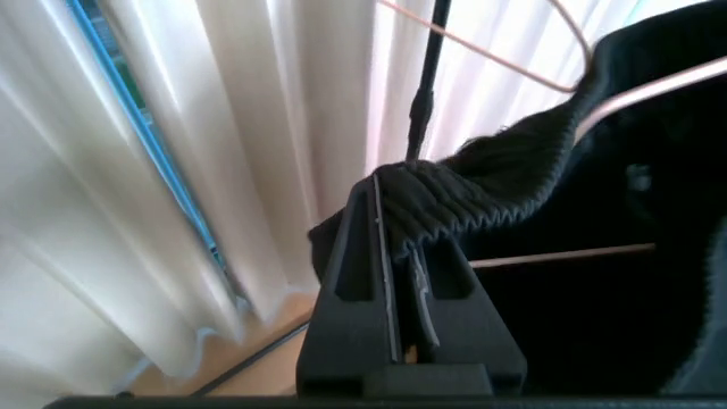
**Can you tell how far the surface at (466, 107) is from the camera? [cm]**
105.2

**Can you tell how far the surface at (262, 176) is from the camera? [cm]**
87.7

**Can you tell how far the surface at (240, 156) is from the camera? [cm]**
80.2

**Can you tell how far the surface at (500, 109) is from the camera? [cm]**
116.6

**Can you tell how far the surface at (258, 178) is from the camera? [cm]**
88.3

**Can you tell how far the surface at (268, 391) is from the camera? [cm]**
109.7

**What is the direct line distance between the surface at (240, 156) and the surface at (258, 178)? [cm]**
9.4

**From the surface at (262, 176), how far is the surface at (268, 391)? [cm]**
66.2

